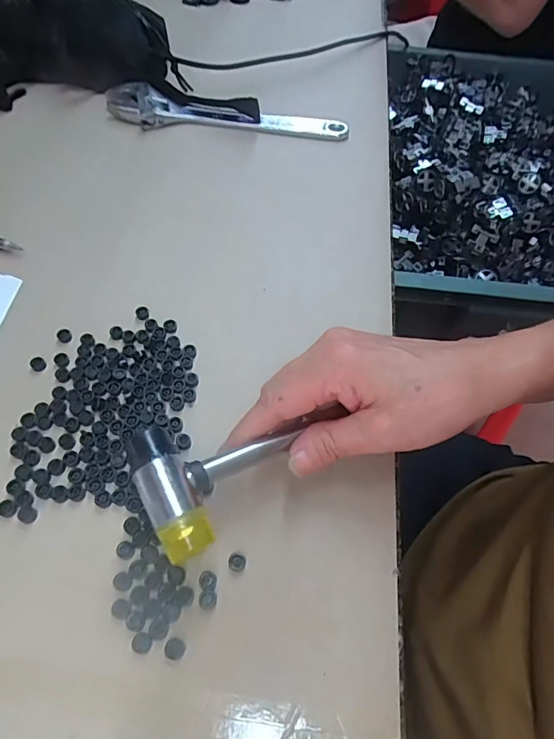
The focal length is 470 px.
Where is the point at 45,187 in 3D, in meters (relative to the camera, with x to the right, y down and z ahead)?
(-0.214, -0.168, 0.436)

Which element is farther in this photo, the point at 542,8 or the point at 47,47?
the point at 542,8

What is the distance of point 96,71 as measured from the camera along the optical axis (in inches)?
19.16

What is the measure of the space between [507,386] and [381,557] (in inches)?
4.46

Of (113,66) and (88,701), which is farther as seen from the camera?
(113,66)

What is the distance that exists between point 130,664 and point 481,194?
1.818ft

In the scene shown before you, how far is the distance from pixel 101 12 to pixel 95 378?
0.404 metres

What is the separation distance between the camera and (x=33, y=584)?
0.801ft

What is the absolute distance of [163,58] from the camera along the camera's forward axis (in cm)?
48.3

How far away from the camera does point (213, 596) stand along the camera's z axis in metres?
0.242

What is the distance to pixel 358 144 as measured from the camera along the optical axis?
46.6 centimetres

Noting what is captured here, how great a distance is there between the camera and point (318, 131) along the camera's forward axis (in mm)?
471

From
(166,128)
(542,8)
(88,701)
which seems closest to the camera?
(88,701)

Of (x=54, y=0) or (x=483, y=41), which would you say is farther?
(x=483, y=41)

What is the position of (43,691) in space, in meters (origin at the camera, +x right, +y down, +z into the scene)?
(-0.109, 0.150, 0.220)

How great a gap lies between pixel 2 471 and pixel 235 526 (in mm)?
139

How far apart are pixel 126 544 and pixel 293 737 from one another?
0.121 metres

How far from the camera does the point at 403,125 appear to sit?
650mm

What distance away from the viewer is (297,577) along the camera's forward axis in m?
0.251

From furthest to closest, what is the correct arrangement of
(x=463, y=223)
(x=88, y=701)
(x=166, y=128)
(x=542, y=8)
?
1. (x=542, y=8)
2. (x=463, y=223)
3. (x=166, y=128)
4. (x=88, y=701)

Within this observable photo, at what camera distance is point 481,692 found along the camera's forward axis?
9.54 inches

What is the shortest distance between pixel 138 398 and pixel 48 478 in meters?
0.068

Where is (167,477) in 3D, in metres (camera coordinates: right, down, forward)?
(-0.052, 0.051, 0.223)
